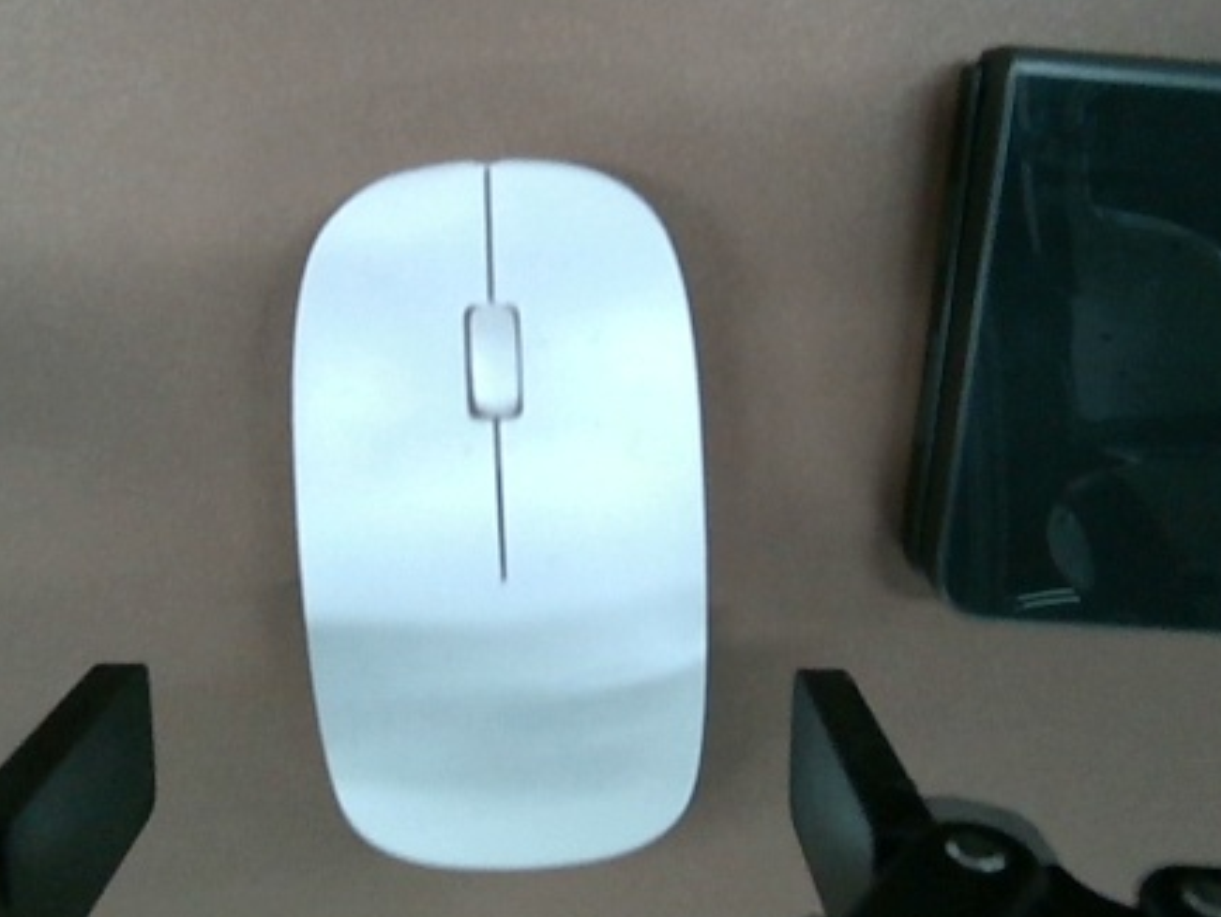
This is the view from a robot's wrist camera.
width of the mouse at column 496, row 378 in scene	5.5 cm
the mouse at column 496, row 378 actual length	10.2 cm
